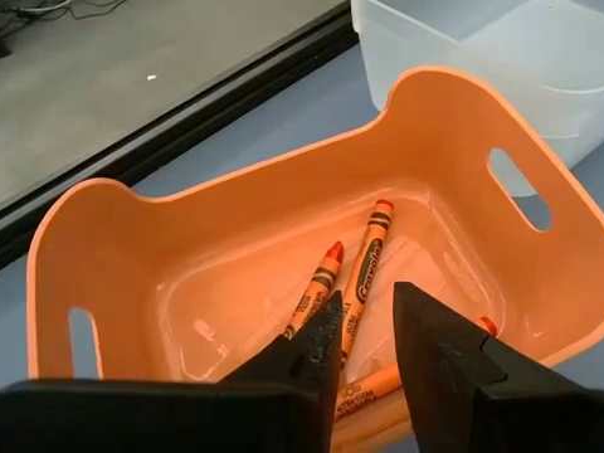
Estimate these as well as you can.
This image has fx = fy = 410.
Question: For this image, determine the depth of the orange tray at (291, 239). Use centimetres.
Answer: Somewhere near 18.5 centimetres.

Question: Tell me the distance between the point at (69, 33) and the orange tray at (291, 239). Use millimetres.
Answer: About 2454 millimetres, straight-line.

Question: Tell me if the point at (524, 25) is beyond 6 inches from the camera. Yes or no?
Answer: Yes.

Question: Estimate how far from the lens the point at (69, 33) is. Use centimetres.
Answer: The depth is 210.7 centimetres.

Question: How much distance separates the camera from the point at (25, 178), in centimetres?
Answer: That's 152.8 centimetres.

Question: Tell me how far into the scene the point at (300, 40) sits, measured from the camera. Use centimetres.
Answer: Depth: 25.4 centimetres.

